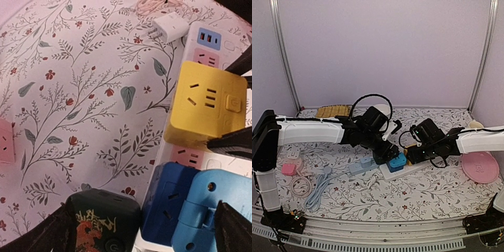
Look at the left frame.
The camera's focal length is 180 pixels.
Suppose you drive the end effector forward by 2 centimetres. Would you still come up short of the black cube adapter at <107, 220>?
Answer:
no
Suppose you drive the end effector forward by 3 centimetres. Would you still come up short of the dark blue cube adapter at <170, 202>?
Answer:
no
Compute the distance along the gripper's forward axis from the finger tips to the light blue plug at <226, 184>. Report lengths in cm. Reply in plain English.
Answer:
Ignoring sideways offset, the light blue plug at <226, 184> is ahead of the fingertips along the gripper's pointing direction by 1.1 centimetres.
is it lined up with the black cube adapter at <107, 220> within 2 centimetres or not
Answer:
no
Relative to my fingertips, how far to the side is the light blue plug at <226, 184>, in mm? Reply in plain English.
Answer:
The arm's lateral step to align the jaws with the light blue plug at <226, 184> is 50 millimetres to the right.
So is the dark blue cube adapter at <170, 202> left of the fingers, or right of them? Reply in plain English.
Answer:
Compared with the jaws, the dark blue cube adapter at <170, 202> is off to the right.
